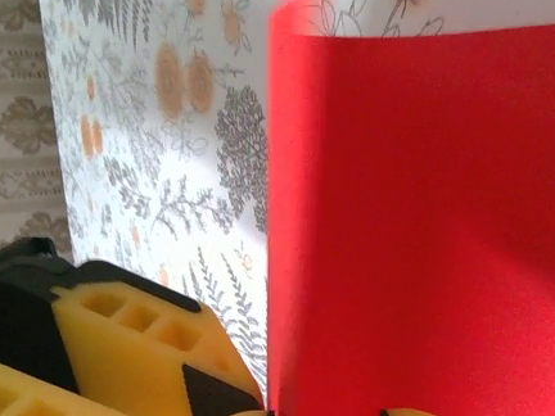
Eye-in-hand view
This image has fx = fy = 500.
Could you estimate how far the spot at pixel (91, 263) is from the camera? ~15.6cm
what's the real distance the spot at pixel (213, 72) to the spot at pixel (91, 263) ~11.8cm
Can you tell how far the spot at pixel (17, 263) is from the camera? ~15.0cm
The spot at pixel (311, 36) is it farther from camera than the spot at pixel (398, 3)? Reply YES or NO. YES
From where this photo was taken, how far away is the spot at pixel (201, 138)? ~26.2cm
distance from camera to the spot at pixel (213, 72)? ~23.9cm
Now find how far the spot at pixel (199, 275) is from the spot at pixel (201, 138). ~7.9cm
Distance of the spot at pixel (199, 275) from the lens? ~28.9cm
